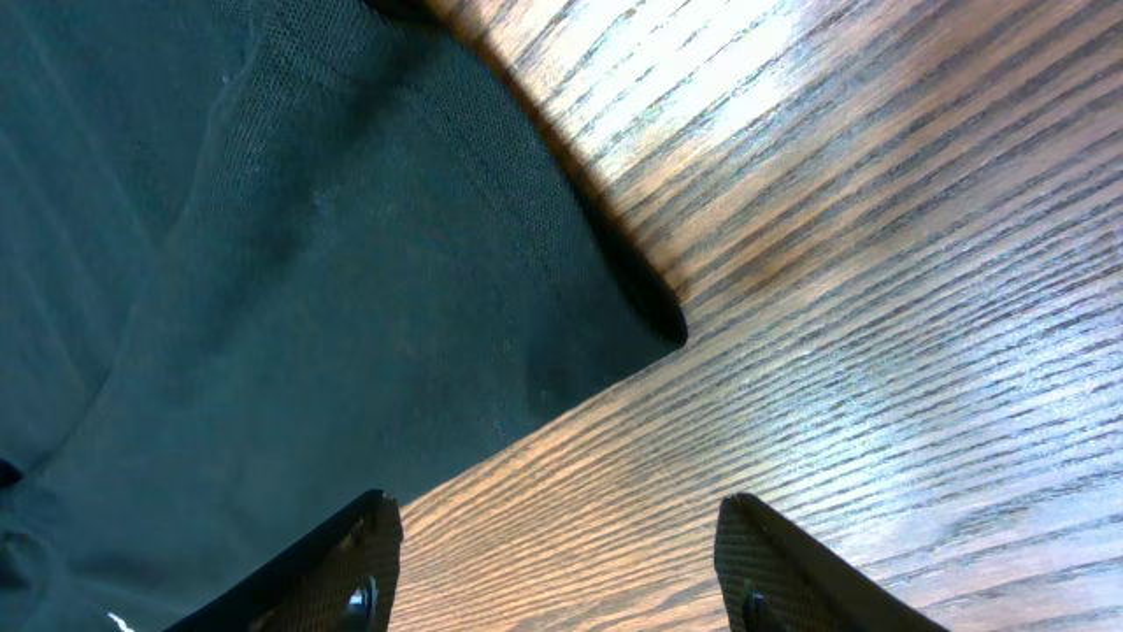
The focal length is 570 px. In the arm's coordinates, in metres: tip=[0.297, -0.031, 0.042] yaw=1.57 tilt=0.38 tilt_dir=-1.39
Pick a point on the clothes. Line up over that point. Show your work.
Clothes: at (264, 264)
Where the gripper would land: (634, 367)
Offset right in the picture ≈ -0.106 m
Offset up in the picture ≈ 0.012 m
Picture right, in the arm's axes = (cos(yaw), sin(yaw)) = (cos(1.57), sin(1.57)) = (0.001, 1.000)
Picture up, in the arm's axes = (-sin(yaw), cos(yaw)) = (-1.000, 0.001)
Move = offset right × picture right + offset up × picture up = -0.106 × (0.001, 1.000) + 0.012 × (-1.000, 0.001) = (-0.012, -0.106) m
Target = tip + move = (0.297, -0.031) + (-0.012, -0.106) = (0.285, -0.137) m
Distance to move = √((-0.012)² + (-0.106)²) = 0.107 m
Lined up to begin with (within 0.02 m)? 0.107 ≥ 0.02, so no
